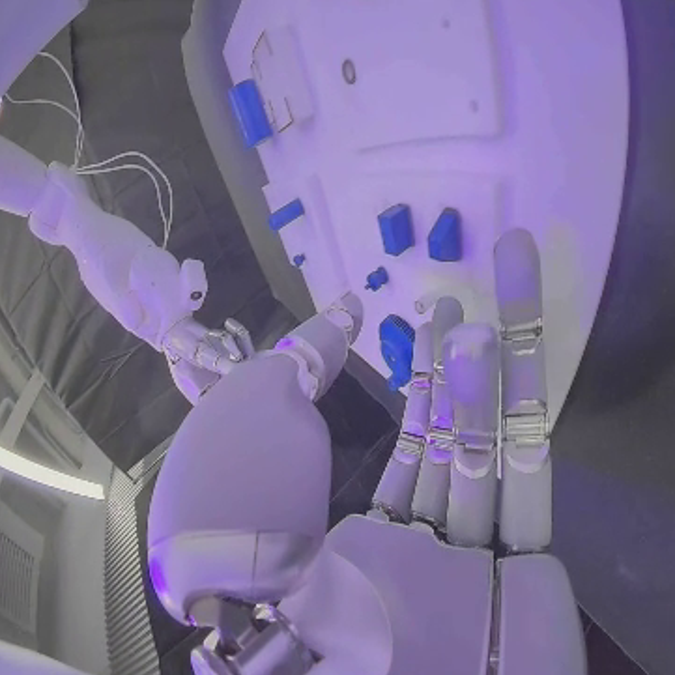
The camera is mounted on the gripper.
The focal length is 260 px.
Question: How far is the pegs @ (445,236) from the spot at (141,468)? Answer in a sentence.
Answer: My estimate is 169.1 centimetres.

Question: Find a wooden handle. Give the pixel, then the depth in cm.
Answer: I can't spot any wooden handle.

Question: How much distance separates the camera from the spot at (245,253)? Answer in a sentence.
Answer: The depth is 108.0 centimetres.

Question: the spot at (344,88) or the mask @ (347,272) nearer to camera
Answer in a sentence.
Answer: I can't find the mask in this picture.

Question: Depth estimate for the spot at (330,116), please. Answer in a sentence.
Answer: The spot at (330,116) sits about 16.8 centimetres away.

